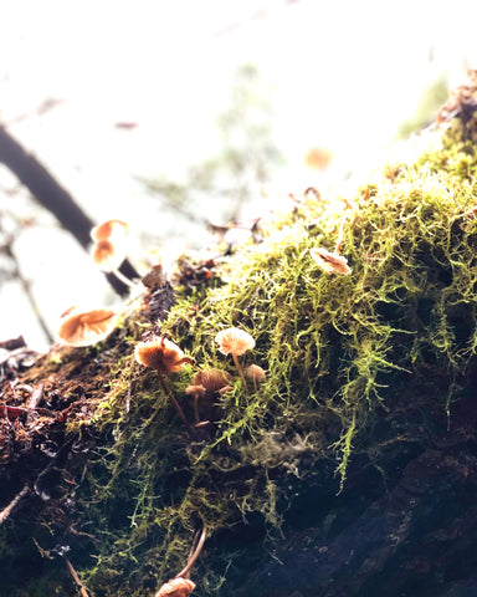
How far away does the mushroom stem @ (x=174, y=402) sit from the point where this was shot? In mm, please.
About 147 millimeters.

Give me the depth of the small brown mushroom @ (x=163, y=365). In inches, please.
About 5.9 inches.

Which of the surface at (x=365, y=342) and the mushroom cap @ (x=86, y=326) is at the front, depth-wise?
Going with the surface at (x=365, y=342).

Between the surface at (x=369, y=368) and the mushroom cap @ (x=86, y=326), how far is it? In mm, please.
About 85 millimeters, straight-line.

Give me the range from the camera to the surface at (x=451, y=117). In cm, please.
Depth: 21.3 centimeters.

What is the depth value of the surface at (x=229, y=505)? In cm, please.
14.3 centimeters, roughly.

